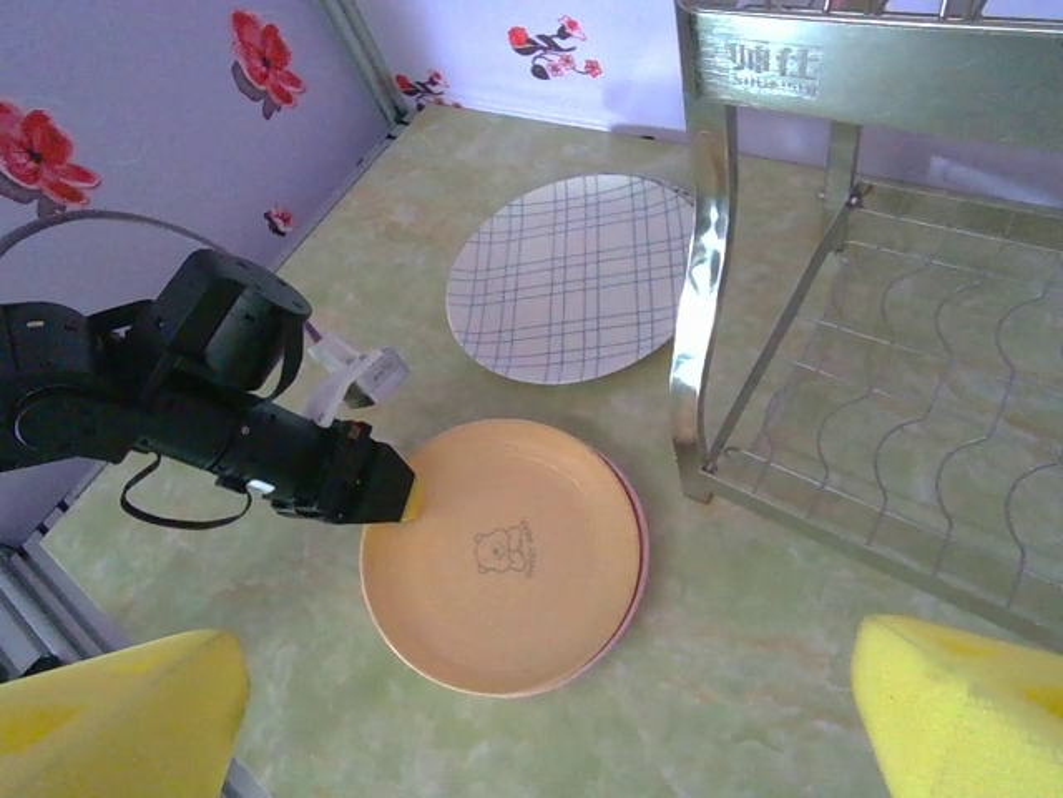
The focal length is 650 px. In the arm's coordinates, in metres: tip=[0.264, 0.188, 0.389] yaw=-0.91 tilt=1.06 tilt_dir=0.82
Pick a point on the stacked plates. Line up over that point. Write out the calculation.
Stacked plates: at (507, 557)
Going straight down, the gripper lands at: (723, 793)
Offset right in the picture ≈ -0.130 m
Offset up in the picture ≈ 0.154 m
Picture right, in the arm's axes = (cos(yaw), sin(yaw)) = (cos(-0.91), sin(-0.91)) = (0.614, -0.790)
Picture up, in the arm's axes = (-sin(yaw), cos(yaw)) = (0.790, 0.614)
Move = offset right · picture right + offset up · picture up = -0.130 · (0.614, -0.790) + 0.154 · (0.790, 0.614) = (0.042, 0.197) m
Target = tip + move = (0.264, 0.188) + (0.042, 0.197) = (0.306, 0.385) m
Length of the move = √(0.042² + 0.197²) = 0.201 m
Lined up to begin with (within 0.02 m)? 0.201 ≥ 0.02, so no
